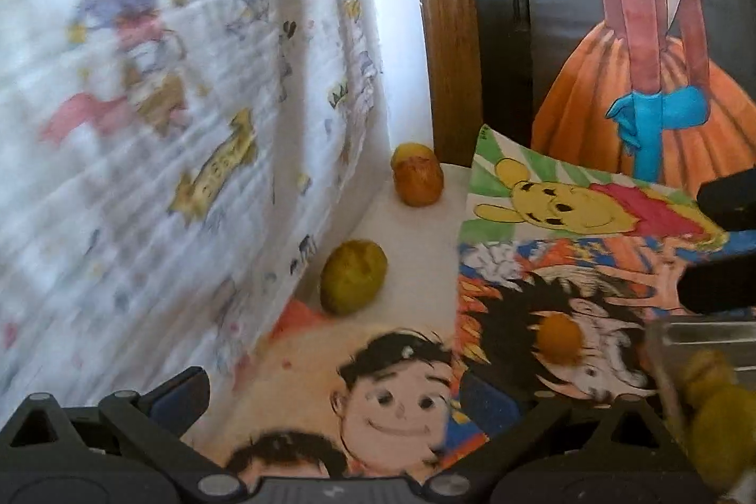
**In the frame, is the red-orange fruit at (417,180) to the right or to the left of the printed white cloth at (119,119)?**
right

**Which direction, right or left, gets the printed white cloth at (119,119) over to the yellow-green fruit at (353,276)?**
right

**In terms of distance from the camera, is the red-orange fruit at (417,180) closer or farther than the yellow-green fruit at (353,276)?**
farther

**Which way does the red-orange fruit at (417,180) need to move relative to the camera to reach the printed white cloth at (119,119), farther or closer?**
closer

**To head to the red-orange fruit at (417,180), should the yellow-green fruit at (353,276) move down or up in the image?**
up

